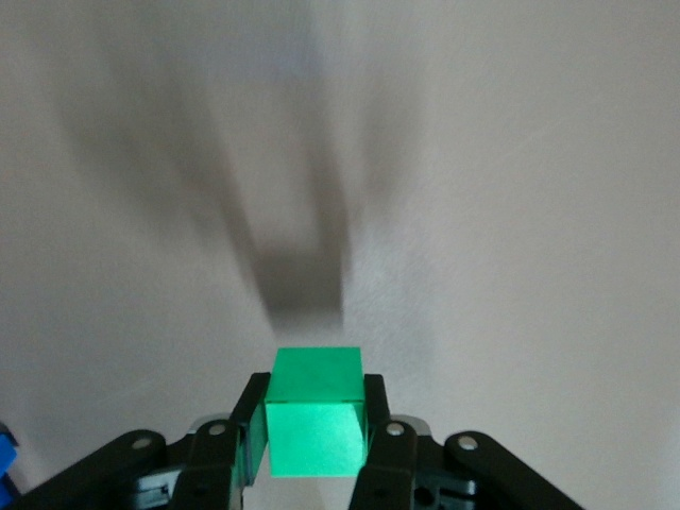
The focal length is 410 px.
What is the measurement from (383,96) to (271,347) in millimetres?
133

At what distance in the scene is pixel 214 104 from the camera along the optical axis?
16.1 centimetres

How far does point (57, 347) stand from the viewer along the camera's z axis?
20.9 cm

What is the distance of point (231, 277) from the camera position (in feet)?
0.638

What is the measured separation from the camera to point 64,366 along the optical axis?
0.703 feet

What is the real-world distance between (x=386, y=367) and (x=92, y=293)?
15.1 centimetres

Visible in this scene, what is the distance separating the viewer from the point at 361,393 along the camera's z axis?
0.465ft

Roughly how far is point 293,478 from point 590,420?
0.181m

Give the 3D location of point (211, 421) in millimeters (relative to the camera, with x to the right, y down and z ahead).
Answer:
(-39, 49, 123)

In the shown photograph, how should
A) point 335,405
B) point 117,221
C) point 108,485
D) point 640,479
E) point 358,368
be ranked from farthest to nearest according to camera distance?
1. point 640,479
2. point 117,221
3. point 358,368
4. point 335,405
5. point 108,485

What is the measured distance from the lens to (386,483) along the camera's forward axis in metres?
0.088

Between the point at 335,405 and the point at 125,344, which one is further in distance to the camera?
the point at 125,344

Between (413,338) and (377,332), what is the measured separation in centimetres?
1.9

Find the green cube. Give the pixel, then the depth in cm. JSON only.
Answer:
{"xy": [315, 425], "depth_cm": 13.8}

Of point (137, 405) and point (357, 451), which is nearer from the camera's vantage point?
point (357, 451)

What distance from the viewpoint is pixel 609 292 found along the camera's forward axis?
0.204 m

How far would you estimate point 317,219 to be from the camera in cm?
18.3

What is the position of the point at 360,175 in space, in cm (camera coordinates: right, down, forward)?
(0.8, -3.6, 17.5)
